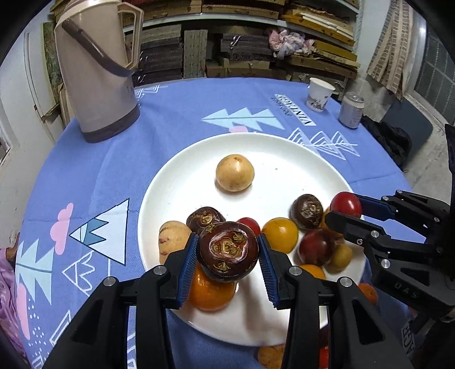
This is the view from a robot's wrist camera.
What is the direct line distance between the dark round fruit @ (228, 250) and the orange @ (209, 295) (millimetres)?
45 mm

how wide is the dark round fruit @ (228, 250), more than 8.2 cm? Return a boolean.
false

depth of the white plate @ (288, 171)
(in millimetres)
242 mm

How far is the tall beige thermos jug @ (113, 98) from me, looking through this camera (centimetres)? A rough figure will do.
25 cm

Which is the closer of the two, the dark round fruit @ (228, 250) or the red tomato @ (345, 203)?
the dark round fruit

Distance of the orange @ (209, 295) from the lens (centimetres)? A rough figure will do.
11 cm

